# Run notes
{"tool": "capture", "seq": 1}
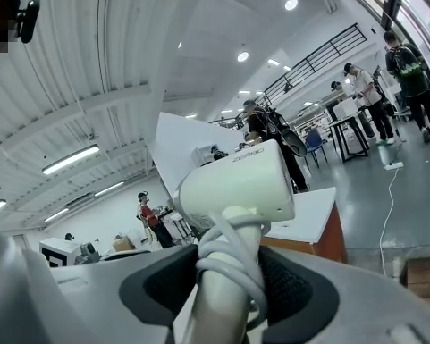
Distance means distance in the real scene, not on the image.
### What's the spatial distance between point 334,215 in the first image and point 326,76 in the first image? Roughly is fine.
5.8m.

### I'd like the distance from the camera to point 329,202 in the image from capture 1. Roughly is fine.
0.5m.

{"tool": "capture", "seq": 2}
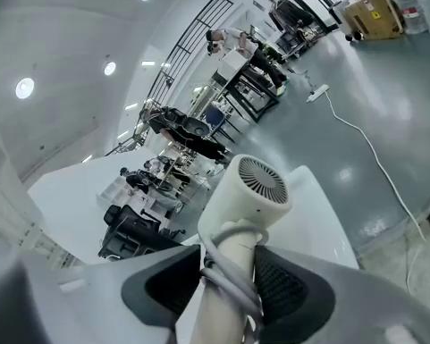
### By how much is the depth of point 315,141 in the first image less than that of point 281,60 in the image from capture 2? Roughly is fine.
0.6m.

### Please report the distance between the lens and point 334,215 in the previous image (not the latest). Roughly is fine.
0.5m.

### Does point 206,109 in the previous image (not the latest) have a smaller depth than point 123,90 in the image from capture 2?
Nope.

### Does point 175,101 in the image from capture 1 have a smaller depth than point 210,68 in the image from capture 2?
Nope.

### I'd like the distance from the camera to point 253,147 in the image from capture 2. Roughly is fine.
1.6m.

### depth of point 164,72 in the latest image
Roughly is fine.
4.7m.

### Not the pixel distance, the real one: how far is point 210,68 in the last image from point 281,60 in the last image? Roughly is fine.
2.9m.

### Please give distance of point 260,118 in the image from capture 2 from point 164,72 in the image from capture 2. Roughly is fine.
5.1m.

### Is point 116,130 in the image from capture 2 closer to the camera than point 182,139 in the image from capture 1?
Nope.

